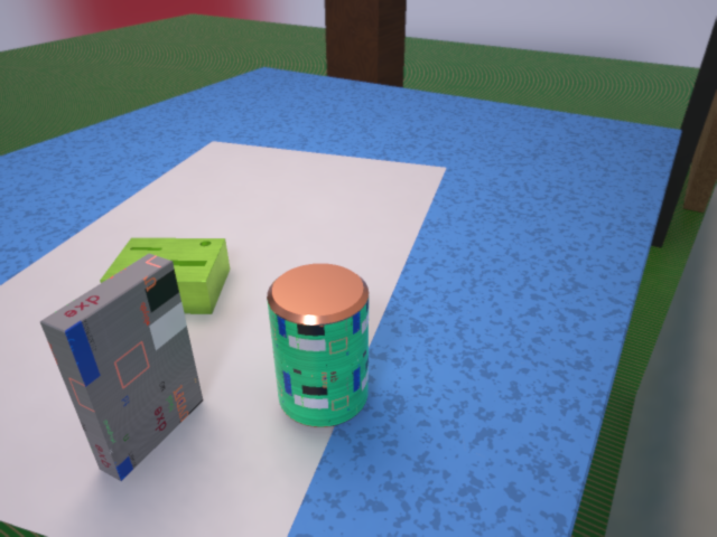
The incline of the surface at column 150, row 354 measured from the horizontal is 90 degrees.
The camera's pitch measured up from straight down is 57 degrees.
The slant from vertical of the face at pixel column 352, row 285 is 90 degrees.
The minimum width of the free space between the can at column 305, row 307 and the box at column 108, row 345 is 6.2 centimetres.
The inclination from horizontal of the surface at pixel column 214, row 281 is 90 degrees.
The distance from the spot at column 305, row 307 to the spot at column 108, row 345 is 12.7 centimetres.
